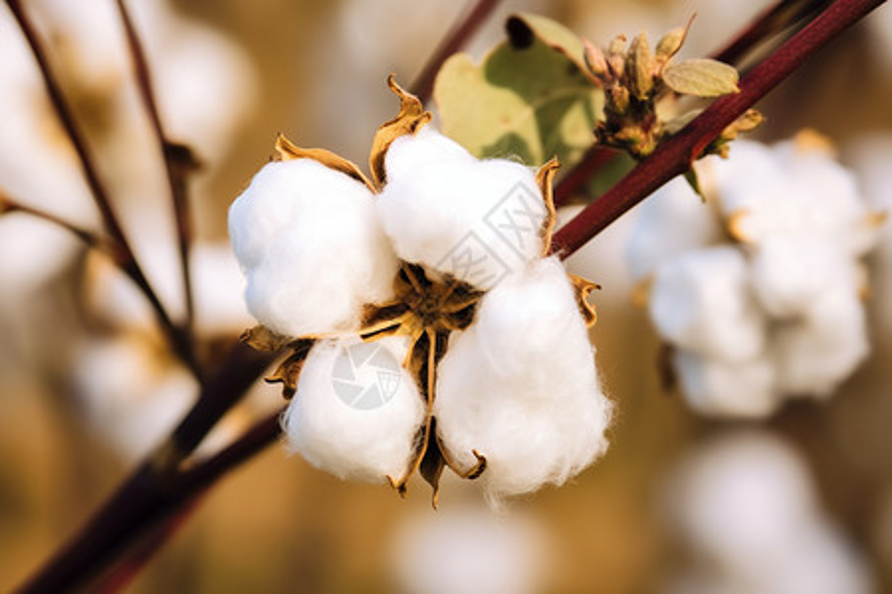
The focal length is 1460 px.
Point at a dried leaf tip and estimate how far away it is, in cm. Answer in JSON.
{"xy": [395, 129], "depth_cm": 24.4}
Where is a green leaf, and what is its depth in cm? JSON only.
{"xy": [520, 103], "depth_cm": 31.0}
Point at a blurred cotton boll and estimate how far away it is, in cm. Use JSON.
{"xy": [760, 276], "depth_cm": 34.5}
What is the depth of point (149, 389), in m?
0.424
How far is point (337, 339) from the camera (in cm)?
24.0
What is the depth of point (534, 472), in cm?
23.8
